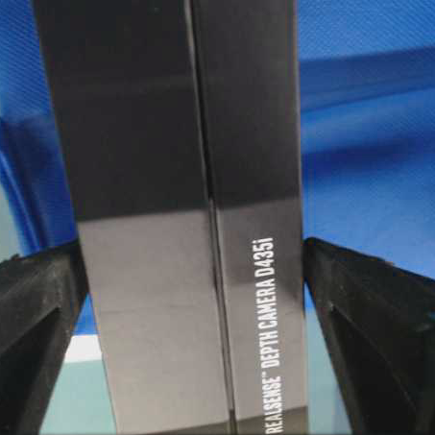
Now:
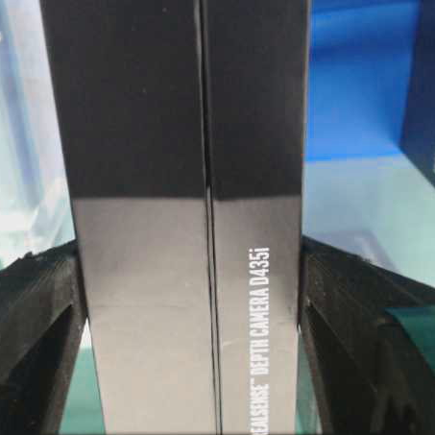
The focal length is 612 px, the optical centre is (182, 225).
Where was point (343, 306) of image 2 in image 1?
on the gripper
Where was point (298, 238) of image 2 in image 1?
moved
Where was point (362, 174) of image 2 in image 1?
out of view
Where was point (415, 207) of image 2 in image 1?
out of view
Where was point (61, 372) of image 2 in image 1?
on the gripper
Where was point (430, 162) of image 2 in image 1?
out of view
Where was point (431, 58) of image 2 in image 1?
out of view
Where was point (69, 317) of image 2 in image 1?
on the gripper
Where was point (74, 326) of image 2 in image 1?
on the gripper
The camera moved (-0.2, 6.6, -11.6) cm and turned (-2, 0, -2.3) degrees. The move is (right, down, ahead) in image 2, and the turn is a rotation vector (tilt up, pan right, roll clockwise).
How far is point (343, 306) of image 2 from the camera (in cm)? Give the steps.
Match in image 1: it moves with the camera, so can't triangulate
Depth by eye ≈ 12.0 cm
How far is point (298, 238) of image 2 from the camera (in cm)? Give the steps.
Match in image 1: it moved, so can't triangulate
Depth by eye ≈ 13.8 cm
